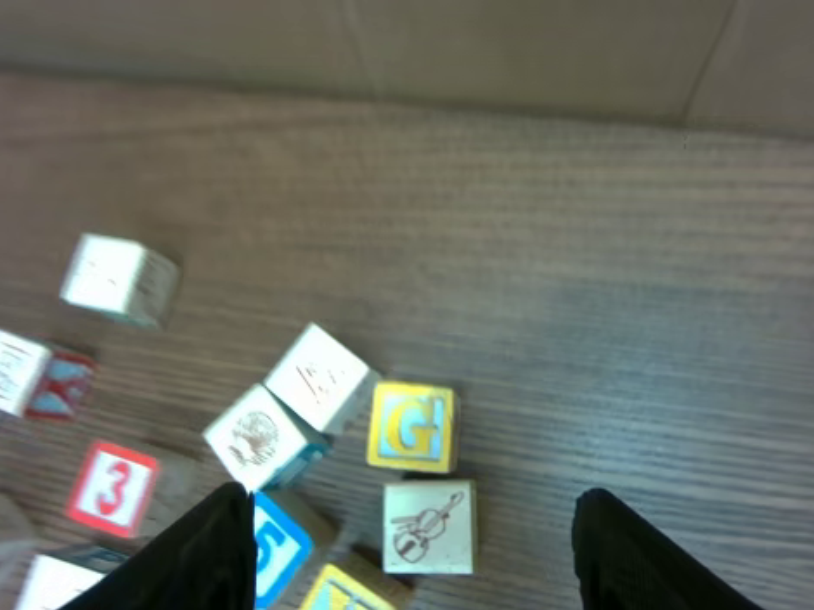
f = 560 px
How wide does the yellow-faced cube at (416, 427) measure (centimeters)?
Approx. 3.2 centimeters.
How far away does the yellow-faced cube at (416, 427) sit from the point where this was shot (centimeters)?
Approx. 20.2 centimeters.
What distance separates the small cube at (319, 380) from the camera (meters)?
Approx. 0.213 meters.
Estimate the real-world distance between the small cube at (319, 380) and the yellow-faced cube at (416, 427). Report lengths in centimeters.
Approx. 4.2 centimeters.
